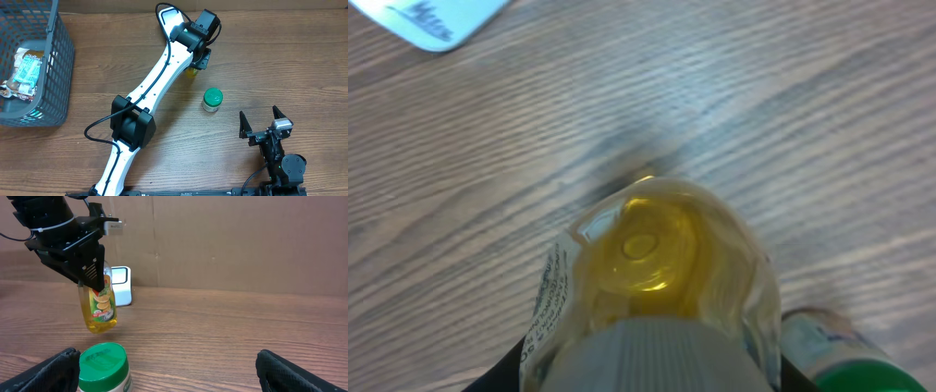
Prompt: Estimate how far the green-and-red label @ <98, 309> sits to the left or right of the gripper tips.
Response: left: 0.136 m

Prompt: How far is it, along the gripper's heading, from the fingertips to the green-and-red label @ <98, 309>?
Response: approx. 0.209 m

